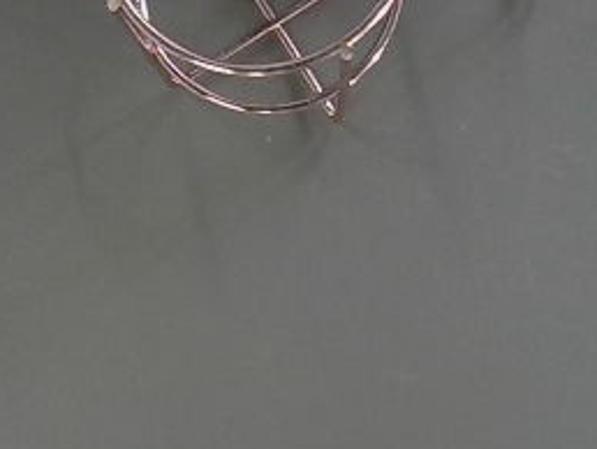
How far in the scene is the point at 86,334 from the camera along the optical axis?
405 mm

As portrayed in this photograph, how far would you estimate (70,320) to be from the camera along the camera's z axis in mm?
406

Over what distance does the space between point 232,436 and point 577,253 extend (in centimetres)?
14.5

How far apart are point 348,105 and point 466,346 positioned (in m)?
0.100

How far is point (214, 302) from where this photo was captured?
405mm

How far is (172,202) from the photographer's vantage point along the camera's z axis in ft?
1.338

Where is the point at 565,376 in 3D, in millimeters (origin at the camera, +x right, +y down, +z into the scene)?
(99, 56, 399)

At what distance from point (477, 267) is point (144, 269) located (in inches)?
4.93

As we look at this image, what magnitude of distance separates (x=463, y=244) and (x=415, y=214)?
0.021m

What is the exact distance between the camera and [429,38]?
410 mm

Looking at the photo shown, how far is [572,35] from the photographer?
408mm

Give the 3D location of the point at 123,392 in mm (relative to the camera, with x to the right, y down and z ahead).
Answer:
(-66, 63, 403)

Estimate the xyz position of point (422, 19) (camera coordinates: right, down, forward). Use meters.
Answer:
(0.047, -0.077, 0.411)

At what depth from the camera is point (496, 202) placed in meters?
0.405

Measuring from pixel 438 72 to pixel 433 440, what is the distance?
138 mm

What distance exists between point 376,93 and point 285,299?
85 mm

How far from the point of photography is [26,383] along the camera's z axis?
404mm

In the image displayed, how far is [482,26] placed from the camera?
410mm
